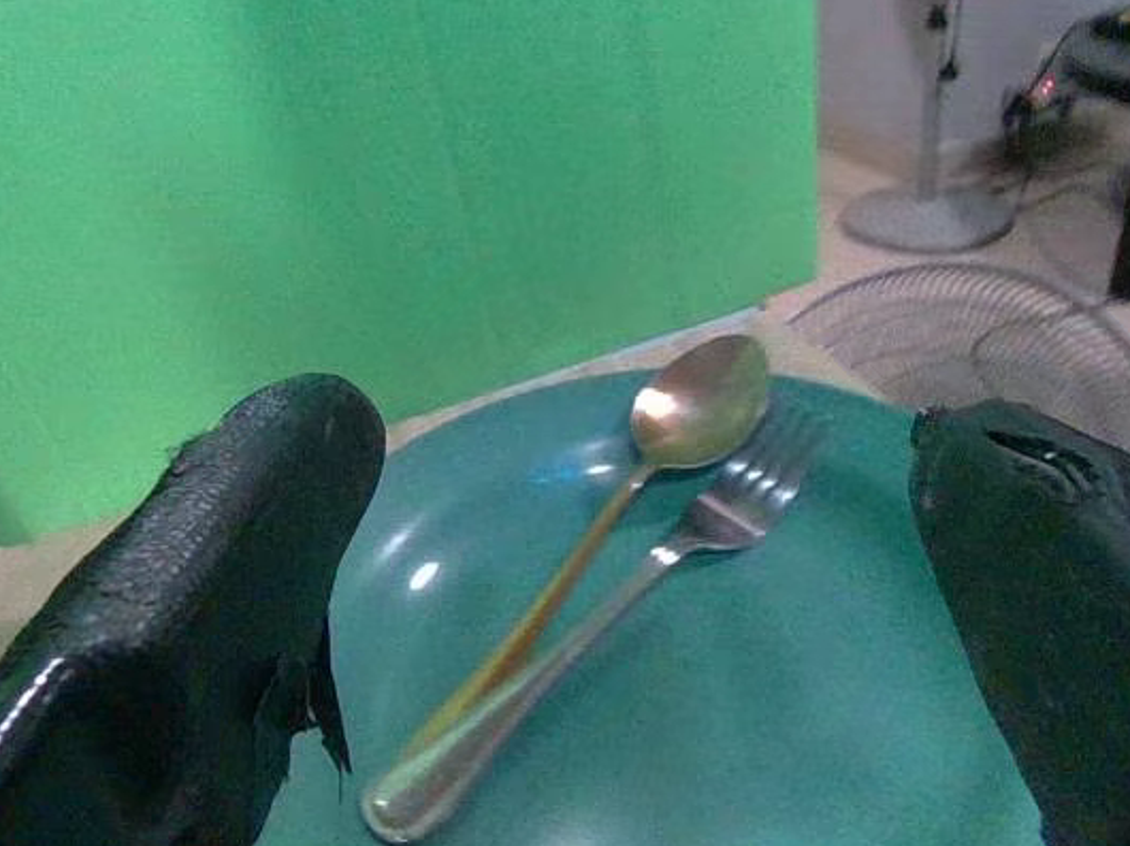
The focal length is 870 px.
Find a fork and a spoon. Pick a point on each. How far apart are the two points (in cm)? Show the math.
Fork: at (734, 512), depth ≈ 28.5 cm
Spoon: at (700, 405), depth ≈ 30.2 cm
Offset across the image ≈ 3.5 cm
Depth offset = 30.2 − 28.5 = 1.7 cm
Distance = √(offset across the image² + depth offset²) = √(3.5² + 1.7²) = 3.9 cm
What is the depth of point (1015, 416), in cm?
8.9
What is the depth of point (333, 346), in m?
0.36
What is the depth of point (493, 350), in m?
0.38
